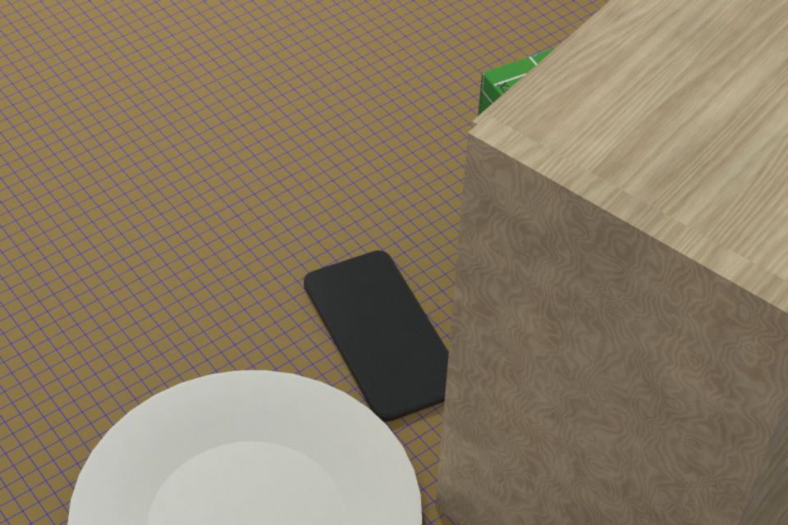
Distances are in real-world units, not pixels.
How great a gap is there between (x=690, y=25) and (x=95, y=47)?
0.647 meters

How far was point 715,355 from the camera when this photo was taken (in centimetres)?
72.4

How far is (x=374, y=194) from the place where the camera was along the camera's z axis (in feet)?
3.911

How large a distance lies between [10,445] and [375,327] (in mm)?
267

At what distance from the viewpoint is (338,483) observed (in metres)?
1.009

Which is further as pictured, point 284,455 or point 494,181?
point 284,455

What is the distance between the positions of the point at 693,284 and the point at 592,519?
0.757ft

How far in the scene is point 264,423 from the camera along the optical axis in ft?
3.396

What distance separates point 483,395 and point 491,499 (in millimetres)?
98

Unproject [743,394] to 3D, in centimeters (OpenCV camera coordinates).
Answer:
(16.8, 6.4, 72.8)

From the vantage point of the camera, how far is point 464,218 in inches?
31.10

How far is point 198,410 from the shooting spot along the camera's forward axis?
3.394 ft

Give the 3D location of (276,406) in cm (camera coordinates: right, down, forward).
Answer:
(-8.1, 9.9, 103.9)

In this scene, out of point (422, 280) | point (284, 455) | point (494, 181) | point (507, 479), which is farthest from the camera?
point (422, 280)

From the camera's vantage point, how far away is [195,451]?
1.023m

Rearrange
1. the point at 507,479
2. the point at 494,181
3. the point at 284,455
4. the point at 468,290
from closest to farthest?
the point at 494,181, the point at 468,290, the point at 507,479, the point at 284,455

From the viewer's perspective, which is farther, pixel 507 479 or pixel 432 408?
pixel 432 408

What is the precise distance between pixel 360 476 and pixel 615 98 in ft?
1.172

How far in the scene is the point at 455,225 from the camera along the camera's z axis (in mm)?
1173

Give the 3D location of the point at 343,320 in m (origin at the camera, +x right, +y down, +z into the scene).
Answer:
(-0.037, 0.042, 1.097)

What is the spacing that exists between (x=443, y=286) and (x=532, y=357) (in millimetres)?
310

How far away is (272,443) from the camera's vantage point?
103.0 cm

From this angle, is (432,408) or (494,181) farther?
(432,408)
